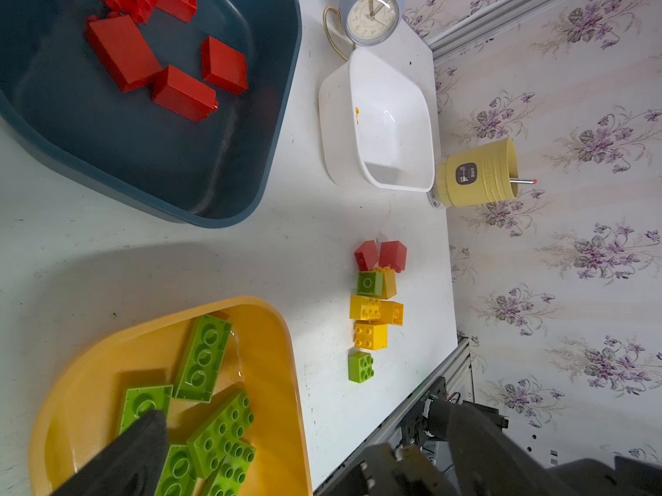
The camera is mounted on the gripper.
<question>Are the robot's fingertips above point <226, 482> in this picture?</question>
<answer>yep</answer>
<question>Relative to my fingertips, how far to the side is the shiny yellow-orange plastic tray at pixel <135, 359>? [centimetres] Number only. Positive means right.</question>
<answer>-13.0</answer>
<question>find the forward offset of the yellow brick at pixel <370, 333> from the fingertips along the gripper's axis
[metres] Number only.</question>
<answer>0.263</answer>
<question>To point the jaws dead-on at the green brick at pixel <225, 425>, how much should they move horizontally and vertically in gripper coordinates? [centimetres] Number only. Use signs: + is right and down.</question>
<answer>[-7.0, 14.3]</answer>
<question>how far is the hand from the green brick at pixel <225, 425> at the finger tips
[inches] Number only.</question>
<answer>7.4</answer>
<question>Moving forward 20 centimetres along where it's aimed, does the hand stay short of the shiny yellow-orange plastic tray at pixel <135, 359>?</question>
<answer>nope</answer>
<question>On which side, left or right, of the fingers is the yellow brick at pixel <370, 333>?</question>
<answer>right</answer>
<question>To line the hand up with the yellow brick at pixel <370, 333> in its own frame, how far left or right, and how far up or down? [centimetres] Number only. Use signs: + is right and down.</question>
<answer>[8.8, 18.9]</answer>
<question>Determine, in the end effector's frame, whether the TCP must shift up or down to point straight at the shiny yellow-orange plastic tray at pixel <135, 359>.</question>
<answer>down</answer>
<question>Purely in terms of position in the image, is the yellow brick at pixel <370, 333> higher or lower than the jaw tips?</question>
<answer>higher</answer>
